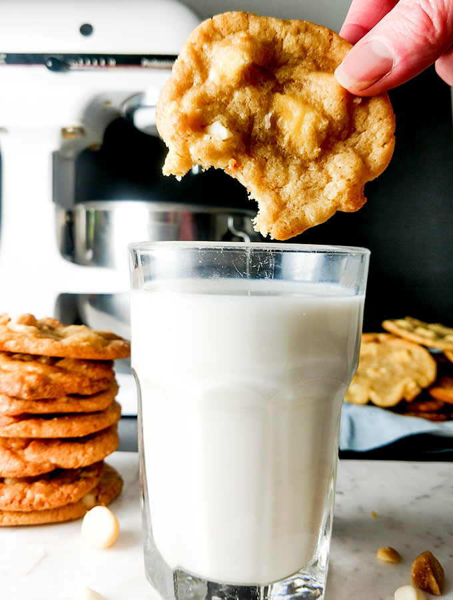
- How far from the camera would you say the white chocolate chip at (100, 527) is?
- Around 29.9 cm
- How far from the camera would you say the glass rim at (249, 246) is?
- Around 25.9 cm
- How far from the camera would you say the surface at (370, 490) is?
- Around 35.8 cm
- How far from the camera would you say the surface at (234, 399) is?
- Around 26.4 cm
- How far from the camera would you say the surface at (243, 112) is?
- Around 25.6 cm
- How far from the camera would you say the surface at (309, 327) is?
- Around 26.1 cm
